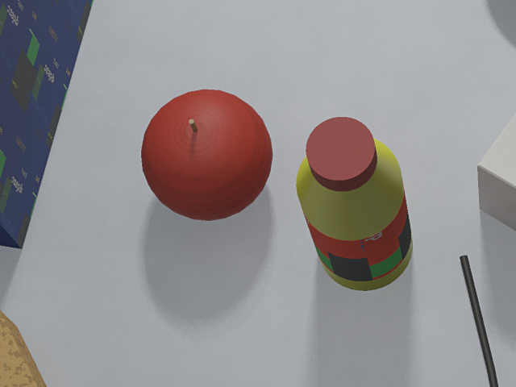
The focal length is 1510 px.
Question: How far off is the bottle at (355, 205) from whoever took this picture? Tell me briefly.
Answer: 665 mm.

Question: How far off is the surface at (35, 14) from whoever took this picture? Tell me briefly.
Answer: 762 mm.

Question: How far off is the surface at (160, 311) from whoever took this picture? Tell me briefly.
Answer: 767 mm.

Question: How far off is the surface at (178, 226) from whoever took this picture? Tell me briefly.
Answer: 783 mm.

Question: How far off is the surface at (507, 152) from whoever took this picture? Tell me briefly.
Answer: 708 mm.

Question: How far off is the surface at (118, 225) from whoever took this picture? Tell me briefly.
Answer: 788 mm.

Question: Measure the bottle at (355, 205) to the surface at (160, 311), straight line. Tell me briefly.
Answer: Around 148 mm.

Question: For this image, determine the depth of the surface at (479, 321). Tell me briefly.
Answer: Approximately 735 mm.

